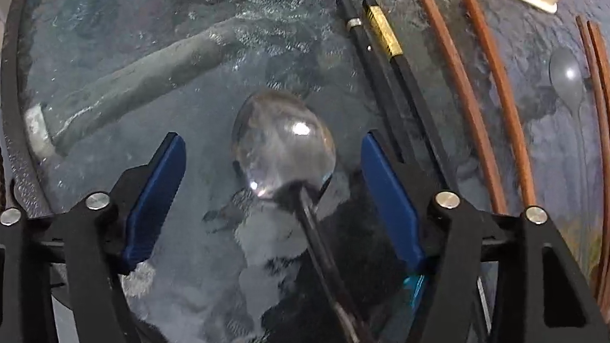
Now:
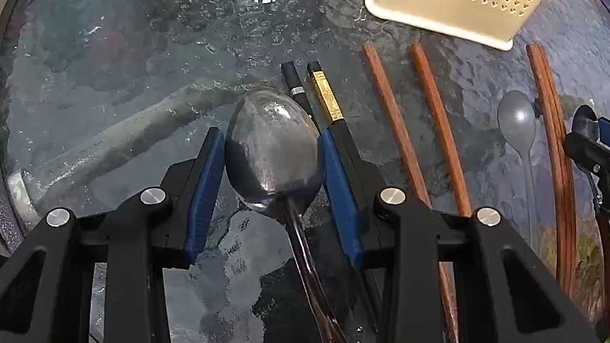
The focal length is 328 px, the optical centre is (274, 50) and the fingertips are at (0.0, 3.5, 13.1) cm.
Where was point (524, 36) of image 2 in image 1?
[565, 5]
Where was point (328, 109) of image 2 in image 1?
[386, 43]
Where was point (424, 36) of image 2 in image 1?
out of view
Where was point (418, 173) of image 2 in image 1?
[478, 116]
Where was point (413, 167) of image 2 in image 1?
[474, 110]
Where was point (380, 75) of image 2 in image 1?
[436, 16]
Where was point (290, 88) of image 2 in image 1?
[346, 20]
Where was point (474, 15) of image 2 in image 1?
out of view
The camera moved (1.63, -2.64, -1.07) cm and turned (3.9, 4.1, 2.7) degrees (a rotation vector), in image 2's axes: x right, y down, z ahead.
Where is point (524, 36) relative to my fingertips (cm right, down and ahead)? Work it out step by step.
Match in image 1: (565, 5)
Lens distortion: too large to triangulate
Depth ≈ 24.1 cm
Right of the camera ≈ 23.3 cm
Down from the camera ≈ -1.4 cm
Offset = (right, down, depth) - fingertips = (23.3, -1.4, 24.1) - (0.0, 3.5, 13.1) = (23.3, -4.9, 11.0) cm
Between the fingers? no
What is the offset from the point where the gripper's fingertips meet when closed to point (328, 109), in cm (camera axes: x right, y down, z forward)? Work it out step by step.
Match in image 1: (386, 43)
Lens distortion: small
With the camera's turn undone = (386, 43) rotated by (-3.9, -4.1, -2.7) degrees = (360, 61)
Parallax in y = 61 - 109 = -48 px
Pixels from centre = 61 - 50 = 11 px
Depth = (focal length × move down - pixels from centre × move ahead) / parallax = (328 × (-2.64) - 11 × (-1.07)) / (-48) = (-865.92 - (-11.77)) / (-48) = -854.15 / (-48) = 17.8 cm
Right of the camera = (x - centre x) × depth / focal length = (328 - 274) × 17.8 / 328 = 2.9 cm
Down from the camera = (y - centre y) × depth / focal length = (109 - 50) × 17.8 / 328 = 3.2 cm
Offset = (right, down, depth) - fingertips = (2.9, 3.2, 17.8) - (0.0, 3.5, 13.1) = (2.9, -0.3, 4.7) cm
Between the fingers? no
